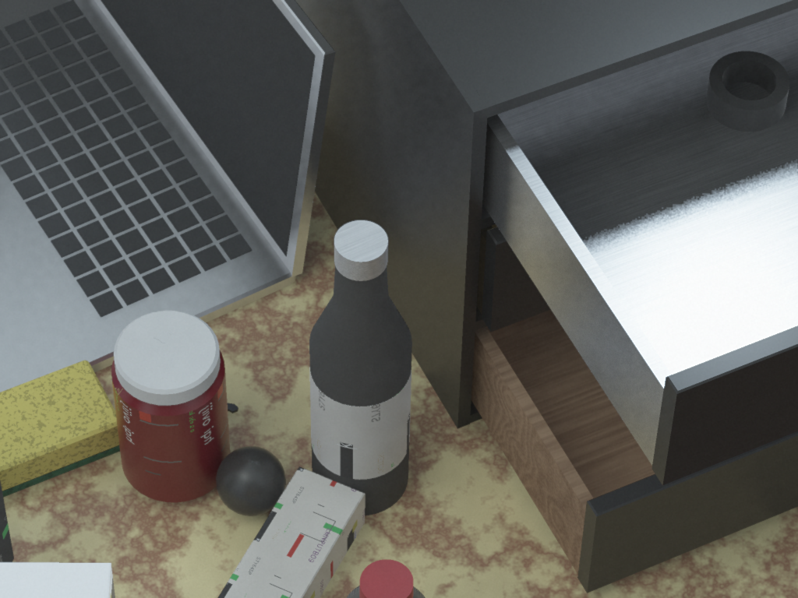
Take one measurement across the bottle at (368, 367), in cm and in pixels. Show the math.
Actual span: about 5.9 cm
Edge pixels: (309, 367), (411, 367)
Span in the image = 411 - 309 = 102 px
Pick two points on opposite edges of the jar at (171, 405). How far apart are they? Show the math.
Actual span: about 6.6 cm
Edge pixels: (115, 410), (226, 402)
Span in the image = sqrt((226 - 115)^2 + (410 - 402)^2) = 111 px
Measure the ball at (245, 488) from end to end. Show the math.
Actual span: about 4.2 cm
Edge pixels: (232, 510), (268, 451)
Span in the image = sqrt((268 - 232)^2 + (510 - 451)^2) = 69 px
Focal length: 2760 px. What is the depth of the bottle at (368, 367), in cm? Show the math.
Distance from the camera = focal length * actual span / span in the image = 2760 * 5.9 / 102 = 159.6 cm
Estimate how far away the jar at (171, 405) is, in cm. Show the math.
Distance from the camera = focal length * actual span / span in the image = 2760 * 6.6 / 111 = 164.1 cm
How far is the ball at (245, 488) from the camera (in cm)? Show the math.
Distance from the camera = focal length * actual span / span in the image = 2760 * 4.2 / 69 = 168.0 cm
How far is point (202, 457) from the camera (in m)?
1.67
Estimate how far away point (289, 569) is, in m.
1.64
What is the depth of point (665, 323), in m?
1.54
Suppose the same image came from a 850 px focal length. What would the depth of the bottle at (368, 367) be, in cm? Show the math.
Distance from the camera = focal length * actual span / span in the image = 850 * 5.9 / 102 = 49.2 cm
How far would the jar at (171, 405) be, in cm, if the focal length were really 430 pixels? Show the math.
Distance from the camera = focal length * actual span / span in the image = 430 * 6.6 / 111 = 25.6 cm
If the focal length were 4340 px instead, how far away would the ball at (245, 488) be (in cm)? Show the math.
Distance from the camera = focal length * actual span / span in the image = 4340 * 4.2 / 69 = 264.2 cm
